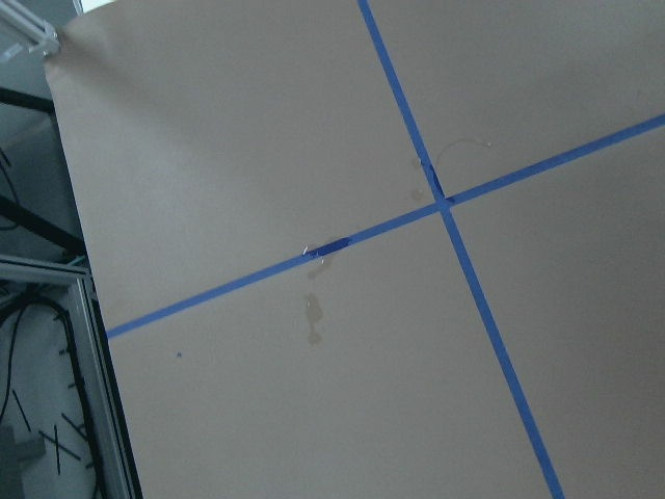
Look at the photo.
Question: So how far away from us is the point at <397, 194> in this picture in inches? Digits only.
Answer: 18.7

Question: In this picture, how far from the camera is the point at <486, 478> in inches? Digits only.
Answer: 17.0

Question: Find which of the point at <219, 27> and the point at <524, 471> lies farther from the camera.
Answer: point at <219, 27>

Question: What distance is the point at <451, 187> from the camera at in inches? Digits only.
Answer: 18.3

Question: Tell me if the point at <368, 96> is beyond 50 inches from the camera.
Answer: no

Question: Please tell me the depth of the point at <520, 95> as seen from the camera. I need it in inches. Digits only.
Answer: 18.1

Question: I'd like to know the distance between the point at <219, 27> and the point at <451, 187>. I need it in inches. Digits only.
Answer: 12.3

